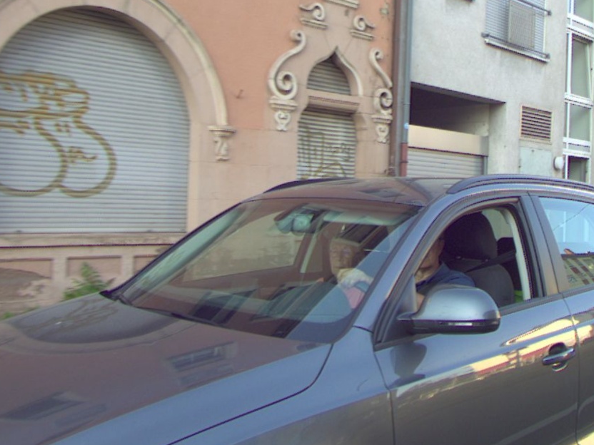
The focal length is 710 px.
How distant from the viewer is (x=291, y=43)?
31.4 ft

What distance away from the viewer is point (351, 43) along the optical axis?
10.3m

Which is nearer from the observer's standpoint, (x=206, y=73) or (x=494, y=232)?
(x=494, y=232)

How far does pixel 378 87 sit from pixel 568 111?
7.05 metres

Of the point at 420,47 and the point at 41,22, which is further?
the point at 420,47

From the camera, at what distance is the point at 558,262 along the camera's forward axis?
3.88 m

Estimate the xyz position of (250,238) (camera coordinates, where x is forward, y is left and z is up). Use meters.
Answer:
(3.43, 0.22, -0.07)

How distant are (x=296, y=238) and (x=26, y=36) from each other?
5945mm

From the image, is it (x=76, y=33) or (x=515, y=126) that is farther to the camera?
(x=515, y=126)

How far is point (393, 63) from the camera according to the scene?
10882 mm

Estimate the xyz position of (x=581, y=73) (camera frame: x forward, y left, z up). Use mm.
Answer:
(16896, -6825, 3462)

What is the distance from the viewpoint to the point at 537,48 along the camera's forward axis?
13.8m

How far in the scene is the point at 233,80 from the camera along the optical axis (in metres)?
9.04

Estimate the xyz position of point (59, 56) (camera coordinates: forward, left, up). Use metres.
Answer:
(7.84, 2.65, 1.78)

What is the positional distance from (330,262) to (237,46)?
576 centimetres

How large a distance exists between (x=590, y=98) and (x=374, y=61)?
8.18 m

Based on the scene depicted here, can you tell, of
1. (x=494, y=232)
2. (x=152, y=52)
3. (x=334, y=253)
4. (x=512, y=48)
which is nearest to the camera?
(x=494, y=232)

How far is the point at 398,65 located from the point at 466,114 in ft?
11.7

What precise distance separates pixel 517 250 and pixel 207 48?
642 cm

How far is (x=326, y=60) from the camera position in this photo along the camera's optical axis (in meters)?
10.4

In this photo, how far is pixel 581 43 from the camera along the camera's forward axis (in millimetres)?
16853

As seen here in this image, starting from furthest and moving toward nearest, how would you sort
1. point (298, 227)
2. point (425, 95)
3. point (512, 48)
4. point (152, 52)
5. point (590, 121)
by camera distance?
1. point (590, 121)
2. point (425, 95)
3. point (512, 48)
4. point (152, 52)
5. point (298, 227)

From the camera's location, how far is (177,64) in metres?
8.68
